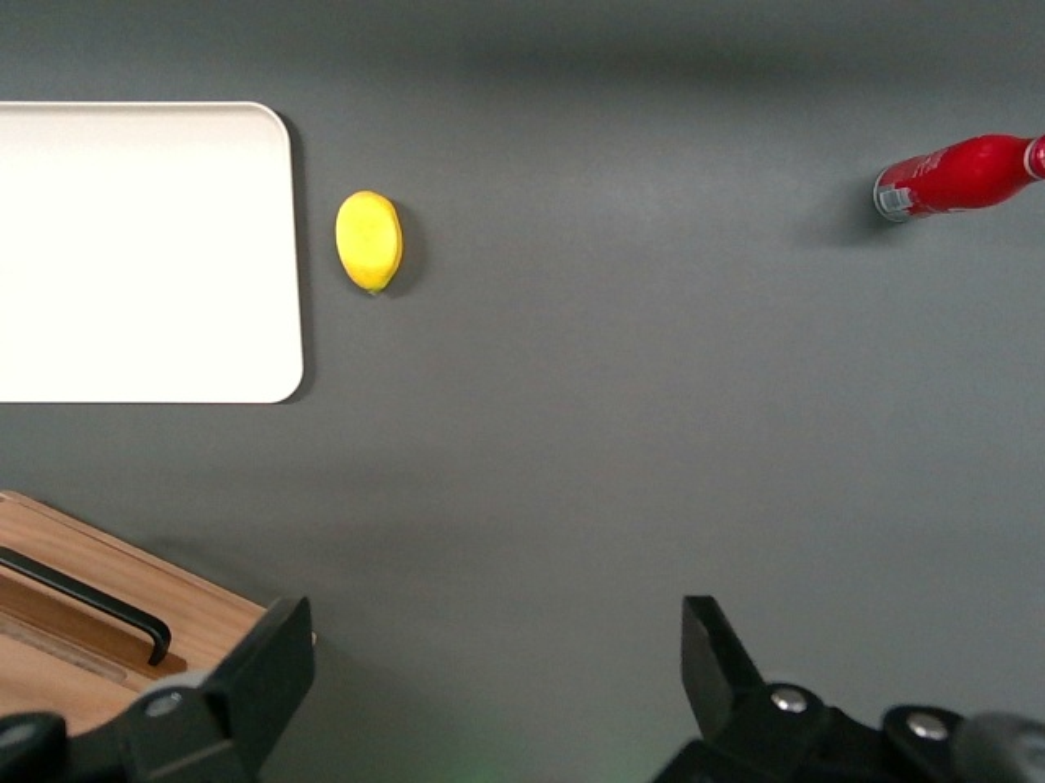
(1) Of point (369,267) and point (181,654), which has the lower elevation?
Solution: point (369,267)
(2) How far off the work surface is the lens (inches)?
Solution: 23.5
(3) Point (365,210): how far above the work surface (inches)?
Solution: 1.5
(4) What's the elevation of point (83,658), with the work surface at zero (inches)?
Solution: 6.1
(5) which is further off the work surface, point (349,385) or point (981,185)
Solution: point (981,185)
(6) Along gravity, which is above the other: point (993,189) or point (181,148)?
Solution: point (993,189)
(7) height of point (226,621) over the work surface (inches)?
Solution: 1.7
